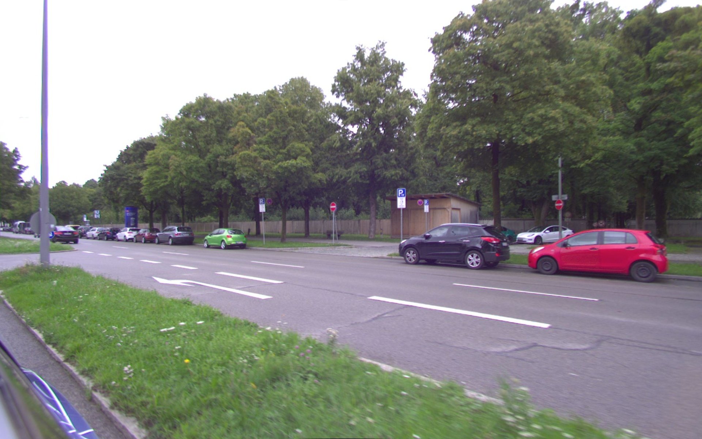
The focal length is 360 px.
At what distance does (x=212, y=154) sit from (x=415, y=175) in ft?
53.5

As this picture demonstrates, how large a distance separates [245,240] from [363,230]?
21.0m

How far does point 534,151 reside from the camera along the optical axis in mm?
15936

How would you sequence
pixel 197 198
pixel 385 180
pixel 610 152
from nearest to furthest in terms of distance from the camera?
pixel 610 152 < pixel 385 180 < pixel 197 198

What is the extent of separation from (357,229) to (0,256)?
32658 millimetres

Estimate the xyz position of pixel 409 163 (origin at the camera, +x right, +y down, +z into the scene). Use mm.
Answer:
(5140, -4293, 29358)

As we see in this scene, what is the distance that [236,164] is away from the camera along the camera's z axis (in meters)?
29.4

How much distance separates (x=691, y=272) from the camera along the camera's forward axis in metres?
11.1

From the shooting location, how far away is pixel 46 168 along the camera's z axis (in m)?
9.31

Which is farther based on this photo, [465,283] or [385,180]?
[385,180]

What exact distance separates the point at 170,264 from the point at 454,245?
11031mm

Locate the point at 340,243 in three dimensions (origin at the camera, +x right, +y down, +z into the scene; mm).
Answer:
(-409, 1953, 28992)

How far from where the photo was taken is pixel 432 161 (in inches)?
1537

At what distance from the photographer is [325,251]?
23.1 metres

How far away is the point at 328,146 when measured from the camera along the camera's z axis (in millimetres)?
28455

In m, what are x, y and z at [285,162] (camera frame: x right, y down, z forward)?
(-4.11, -3.63, 24.70)

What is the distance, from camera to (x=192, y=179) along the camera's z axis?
29.2m

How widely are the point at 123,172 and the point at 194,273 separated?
119 feet

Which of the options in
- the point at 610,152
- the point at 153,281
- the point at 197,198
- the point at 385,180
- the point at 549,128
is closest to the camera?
the point at 153,281

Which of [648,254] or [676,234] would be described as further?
[676,234]

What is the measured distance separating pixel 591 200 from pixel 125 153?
2448 inches

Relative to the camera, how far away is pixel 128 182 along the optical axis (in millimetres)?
38722

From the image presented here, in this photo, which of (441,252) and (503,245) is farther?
(441,252)
